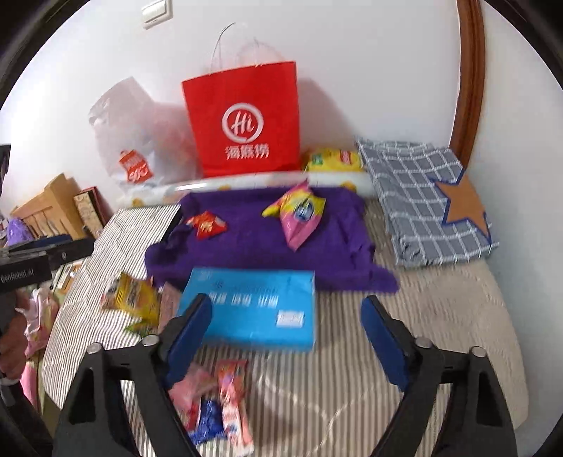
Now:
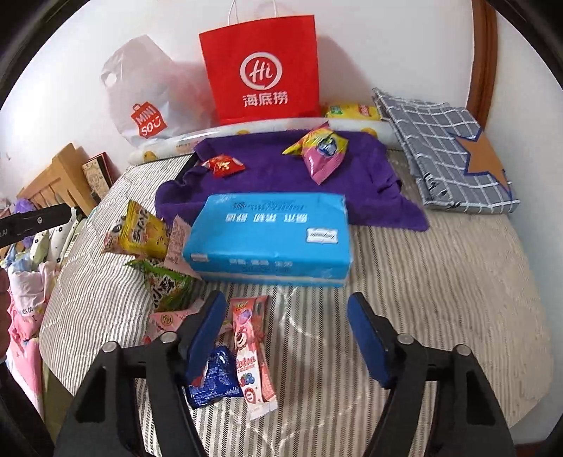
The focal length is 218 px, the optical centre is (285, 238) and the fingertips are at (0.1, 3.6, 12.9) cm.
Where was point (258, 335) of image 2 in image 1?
[239, 393]
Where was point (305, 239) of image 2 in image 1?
[275, 323]
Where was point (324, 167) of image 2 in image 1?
[300, 232]
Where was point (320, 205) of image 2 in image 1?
[290, 288]
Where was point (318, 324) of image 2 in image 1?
[289, 383]
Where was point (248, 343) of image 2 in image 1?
[231, 401]
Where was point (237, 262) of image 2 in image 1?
[219, 338]
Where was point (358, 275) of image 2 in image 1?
[326, 341]
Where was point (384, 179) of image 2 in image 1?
[357, 246]
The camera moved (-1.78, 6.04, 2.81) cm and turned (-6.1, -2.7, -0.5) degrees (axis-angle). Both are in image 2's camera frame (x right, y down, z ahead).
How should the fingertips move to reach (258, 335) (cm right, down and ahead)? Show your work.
Match in image 1: (239, 393)
Lens distortion: too large to triangulate
Depth ≈ 16.9 cm
Right of the camera ≈ -2.3 cm
Down from the camera ≈ 8.1 cm
Offset = (right, down, depth) - fingertips = (-2.3, 8.1, 16.9) - (0.1, 3.6, 12.9) = (-2.4, 4.5, 4.0) cm
Between the fingers? no
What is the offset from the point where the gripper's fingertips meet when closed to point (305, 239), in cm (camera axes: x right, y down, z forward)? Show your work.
Match in image 1: (275, 323)
Lens distortion: too large to triangulate
Depth ≈ 18.5 cm
Right of the camera = (x - centre x) · depth / focal length = (305 - 285) · 18.5 / 218 = 1.7 cm
Down from the camera = (y - centre y) · depth / focal length = (239 - 238) · 18.5 / 218 = 0.1 cm
Offset = (right, down, depth) - fingertips = (1.7, 0.1, 18.5) - (0.1, 3.6, 12.9) = (1.6, -3.5, 5.6) cm
Between the fingers? no
